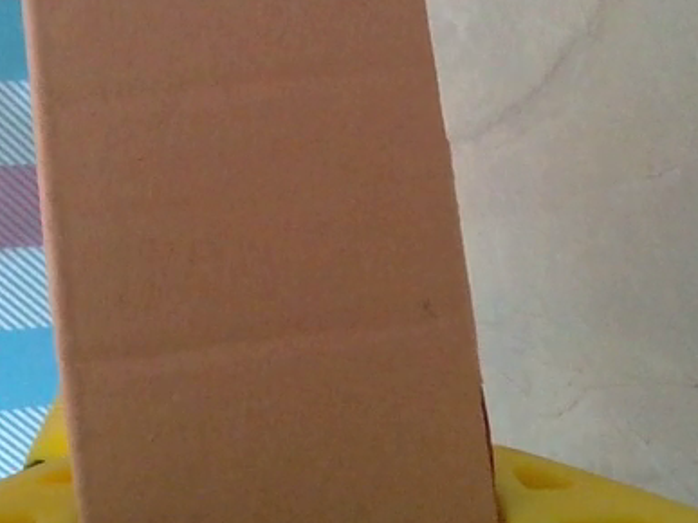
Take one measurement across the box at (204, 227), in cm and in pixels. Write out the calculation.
Physical size ≈ 4.0 cm
Edge pixels: (47, 247), (455, 196)
Apparent size = √((455 - 47)² + (247 - 196)²) = 411 px
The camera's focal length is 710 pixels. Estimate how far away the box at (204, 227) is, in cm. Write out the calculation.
Distance from the camera = focal length × physical size / apparent size = 710 × 4.0 / 411 = 6.9 cm
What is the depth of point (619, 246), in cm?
29.6
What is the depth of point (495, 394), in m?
0.40
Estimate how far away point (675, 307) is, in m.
0.27
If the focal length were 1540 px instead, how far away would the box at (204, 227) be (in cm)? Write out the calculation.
Distance from the camera = focal length × physical size / apparent size = 1540 × 4.0 / 411 = 15.0 cm
